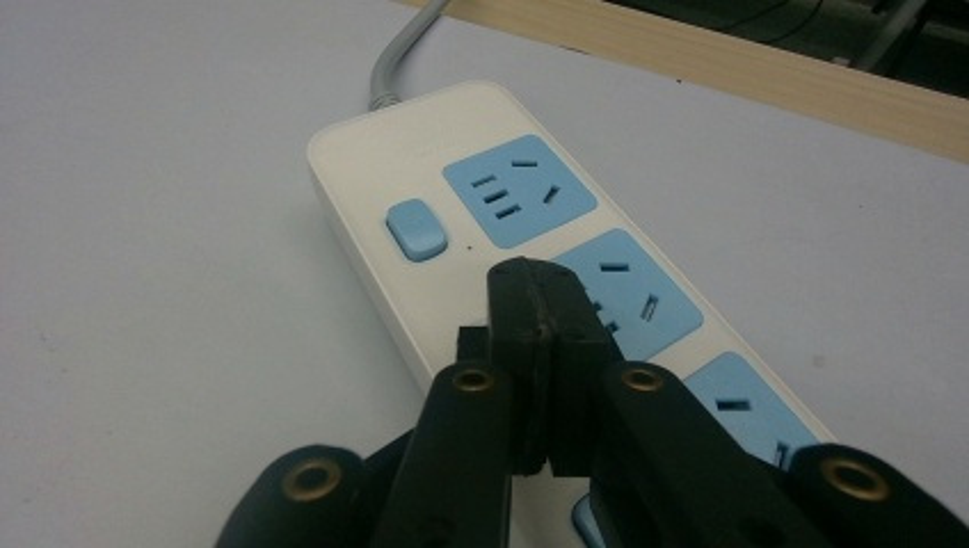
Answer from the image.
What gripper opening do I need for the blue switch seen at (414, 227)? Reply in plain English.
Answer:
Roughly 0.012 m.
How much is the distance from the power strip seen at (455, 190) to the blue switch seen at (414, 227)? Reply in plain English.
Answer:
Just about 0.018 m.
